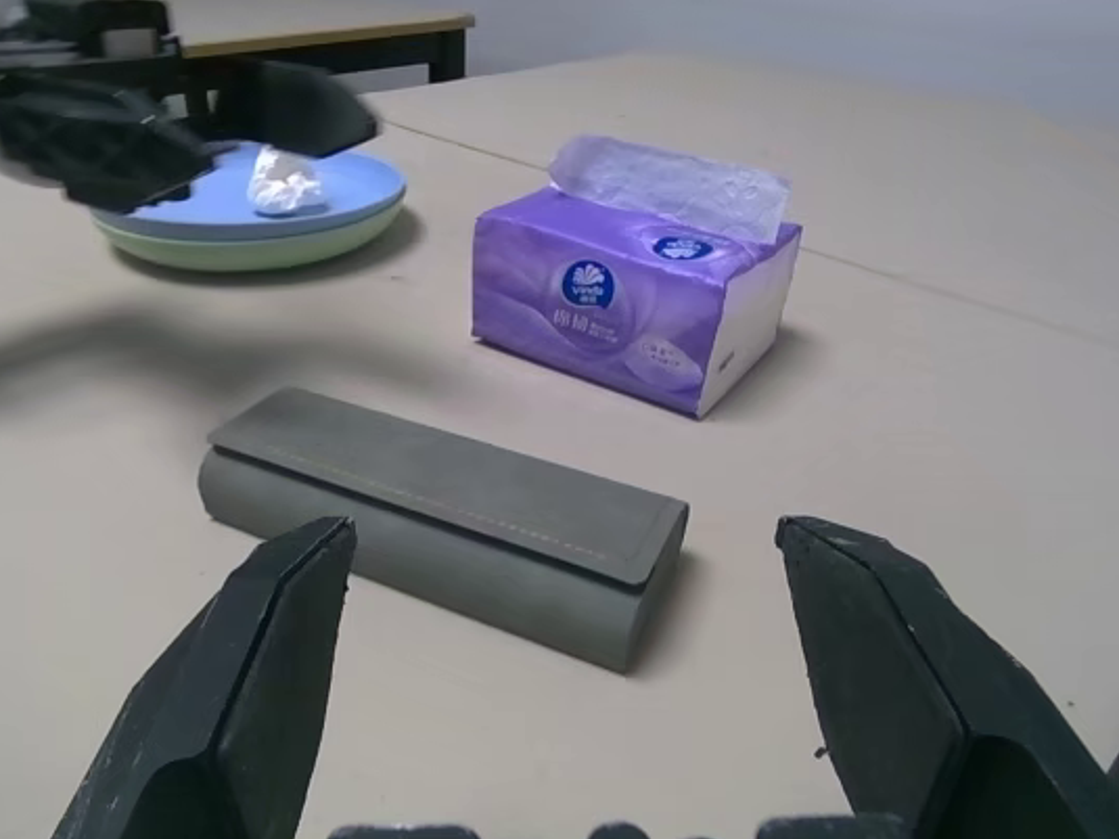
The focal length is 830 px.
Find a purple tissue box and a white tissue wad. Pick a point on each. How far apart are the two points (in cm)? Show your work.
Purple tissue box: at (638, 304), depth ≈ 33.4 cm
White tissue wad: at (726, 199), depth ≈ 34.6 cm
Offset across the image ≈ 6.1 cm
Depth offset = 34.6 − 33.4 = 1.2 cm
Distance = √(offset across the image² + depth offset²) = √(6.1² + 1.2²) = 6.2 cm
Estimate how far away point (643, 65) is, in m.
1.11
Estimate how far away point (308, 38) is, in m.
1.31
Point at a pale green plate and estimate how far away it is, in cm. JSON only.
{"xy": [237, 256], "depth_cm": 44.1}
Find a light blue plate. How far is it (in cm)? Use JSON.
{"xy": [362, 185], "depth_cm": 54.5}
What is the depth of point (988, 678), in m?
0.08
